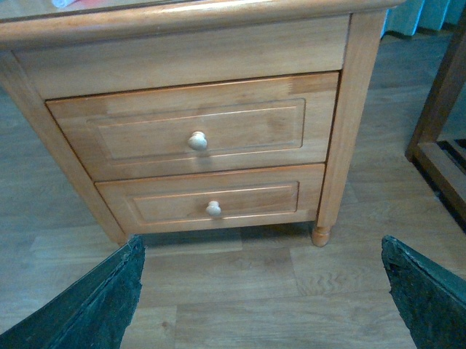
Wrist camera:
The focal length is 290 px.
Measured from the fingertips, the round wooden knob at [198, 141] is 30.3 centimetres away.
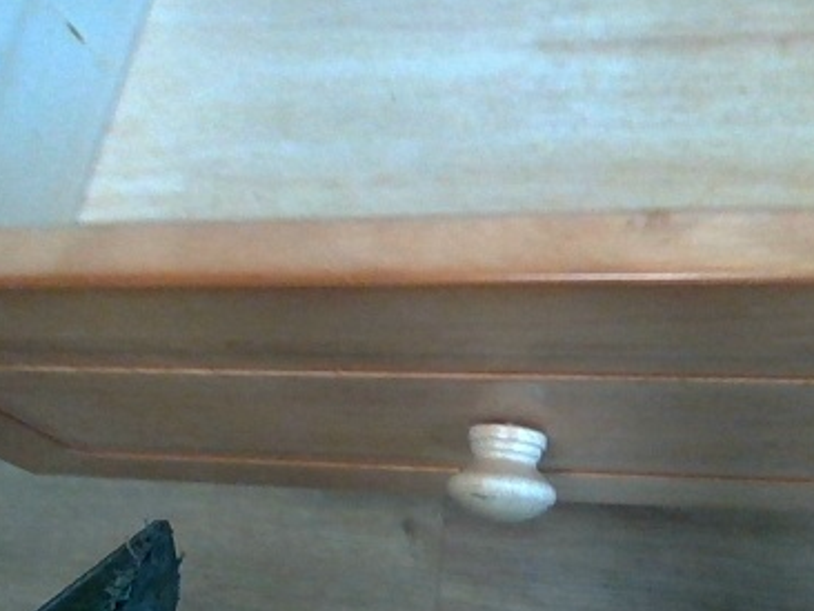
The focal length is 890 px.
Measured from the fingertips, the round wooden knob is 9.3 centimetres away.
